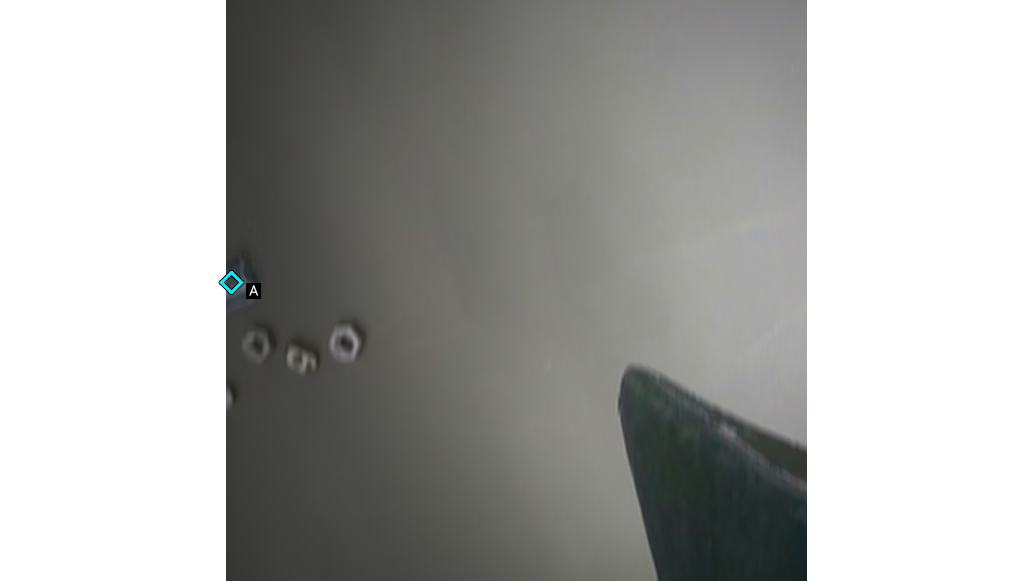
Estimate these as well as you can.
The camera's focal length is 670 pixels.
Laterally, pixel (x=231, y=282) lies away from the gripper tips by 84mm to the left.
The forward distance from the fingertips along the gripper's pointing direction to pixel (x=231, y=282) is 108mm.
